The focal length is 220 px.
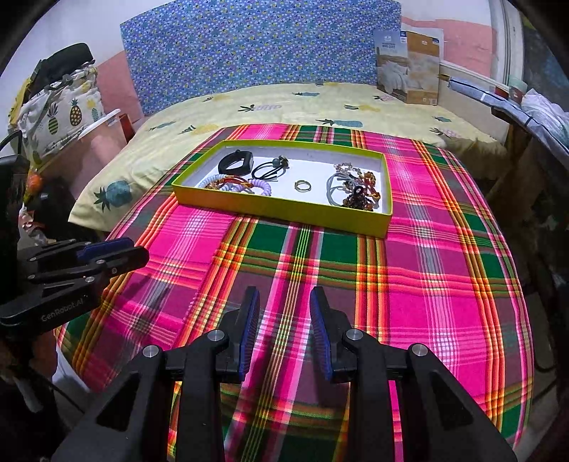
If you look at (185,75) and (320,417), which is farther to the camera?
(185,75)

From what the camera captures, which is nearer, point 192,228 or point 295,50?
point 192,228

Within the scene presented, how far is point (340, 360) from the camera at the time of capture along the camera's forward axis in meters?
0.068

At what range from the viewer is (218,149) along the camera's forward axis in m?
0.358

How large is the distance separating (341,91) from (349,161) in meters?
1.155

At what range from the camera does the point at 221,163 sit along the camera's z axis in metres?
0.331

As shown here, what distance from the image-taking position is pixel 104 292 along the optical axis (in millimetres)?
191

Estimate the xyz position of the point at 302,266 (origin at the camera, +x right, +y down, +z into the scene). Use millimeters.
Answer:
(18, 27, 209)

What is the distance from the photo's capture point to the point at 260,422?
114 mm

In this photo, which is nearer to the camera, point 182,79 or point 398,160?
point 398,160

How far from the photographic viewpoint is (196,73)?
41.37 inches

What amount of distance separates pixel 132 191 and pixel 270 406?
68.1 centimetres

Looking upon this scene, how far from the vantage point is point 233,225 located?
0.252 meters

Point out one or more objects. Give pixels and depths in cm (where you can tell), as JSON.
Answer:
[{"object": "gold ring", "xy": [302, 185]}, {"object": "pineapple bag", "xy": [60, 106]}, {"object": "yellow-green tray", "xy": [284, 210], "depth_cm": 23.6}]

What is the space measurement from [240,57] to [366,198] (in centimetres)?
142.1

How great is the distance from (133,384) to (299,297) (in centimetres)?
15.2

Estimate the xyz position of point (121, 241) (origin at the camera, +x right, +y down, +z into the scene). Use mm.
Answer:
(-153, 3, 167)

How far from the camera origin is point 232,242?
234 mm
